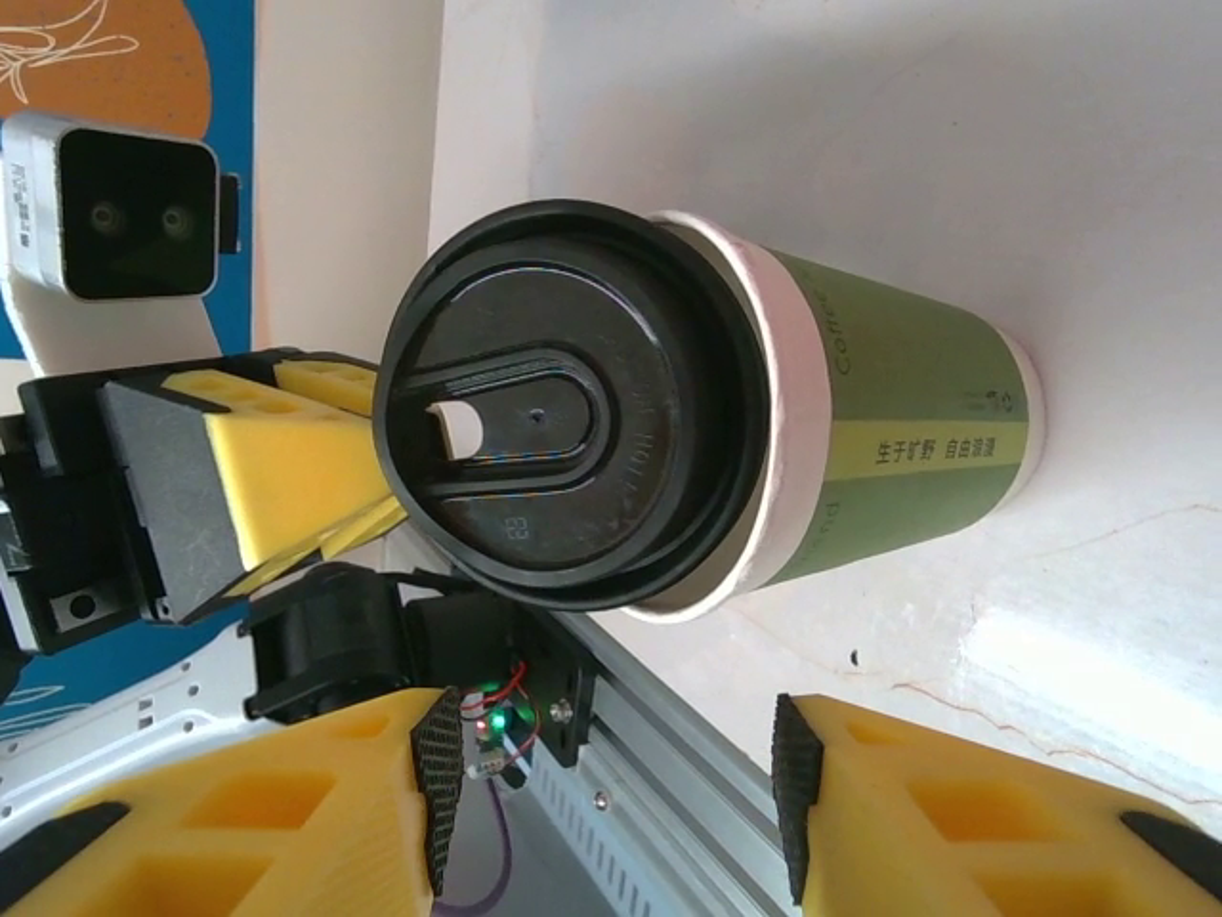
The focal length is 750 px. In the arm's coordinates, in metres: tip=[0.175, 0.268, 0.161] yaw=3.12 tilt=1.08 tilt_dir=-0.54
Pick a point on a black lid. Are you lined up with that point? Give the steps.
Black lid: at (600, 348)
Going straight down, the gripper lands at: (1169, 604)
Error right in the picture ≈ -0.033 m
Error up in the picture ≈ 0.052 m
Picture right, in the arm's axes = (cos(yaw), sin(yaw)) = (cos(3.12), sin(3.12)) = (-1.000, 0.022)
Picture up, in the arm's axes = (-sin(yaw), cos(yaw)) = (-0.022, -1.000)
Move = error right × picture right + error up × picture up = -0.033 × (-1.000, 0.022) + 0.052 × (-0.022, -1.000) = (0.032, -0.053) m
New position = tip + move = (0.175, 0.268) + (0.032, -0.053) = (0.207, 0.215) m
Length of the move = √(0.032² + (-0.053)²) = 0.062 m
Lined up (within 0.02 m)? 0.062 ≥ 0.02, so no
